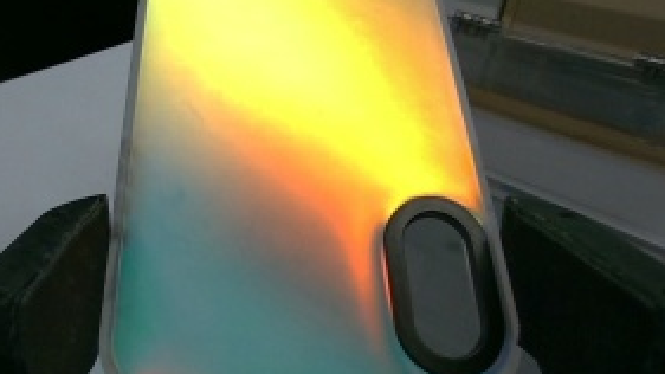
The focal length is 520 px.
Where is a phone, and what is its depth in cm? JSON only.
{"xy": [287, 306], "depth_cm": 9.0}
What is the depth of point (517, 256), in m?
0.090
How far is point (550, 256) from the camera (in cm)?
8.2
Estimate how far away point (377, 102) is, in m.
0.109
